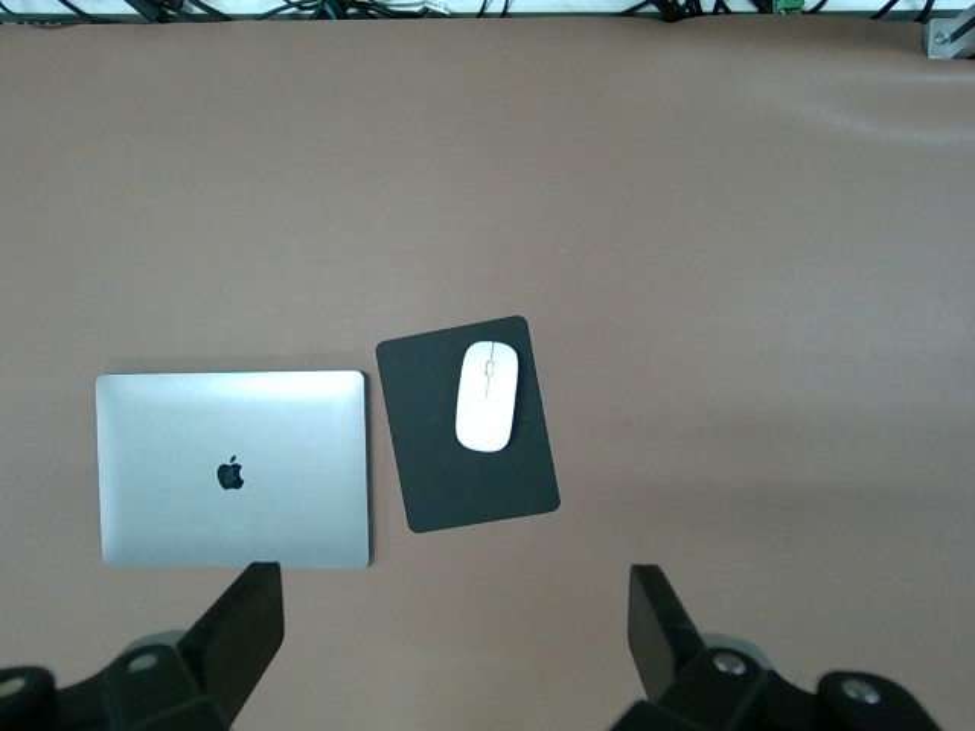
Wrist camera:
vertical offset of the white mouse from the tool axis in the gripper's own frame? In millimeters, please. Use a full sentence. The tool-frame vertical offset from the gripper line to the white mouse comes out to 23 millimeters up.
The white mouse, left or right of the fingertips, and how much? In millimeters, please. Use a full sentence. I need to move sideways to line up with the white mouse, and the move is 7 millimeters to the right.
How much farther forward along the gripper's pointing direction is the white mouse than the fingertips? In millimeters, please. Use a full sentence. The forward distance from the fingertips along the approach axis to the white mouse is 444 millimeters.
